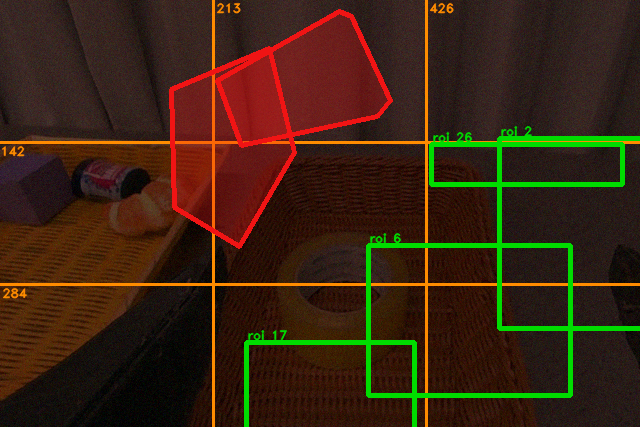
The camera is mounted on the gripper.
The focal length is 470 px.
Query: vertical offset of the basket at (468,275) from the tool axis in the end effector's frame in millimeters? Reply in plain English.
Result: Just 239 millimeters down.
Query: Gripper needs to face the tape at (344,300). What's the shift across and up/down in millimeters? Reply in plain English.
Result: 34 millimeters to the left and 269 millimeters down, then it's aligned.
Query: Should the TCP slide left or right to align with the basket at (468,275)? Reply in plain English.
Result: Right, as far as I can tell.
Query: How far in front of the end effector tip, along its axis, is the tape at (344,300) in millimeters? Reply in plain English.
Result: About 233 millimeters, forward only.
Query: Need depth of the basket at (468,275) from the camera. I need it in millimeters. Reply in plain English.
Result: Close to 423 millimeters.
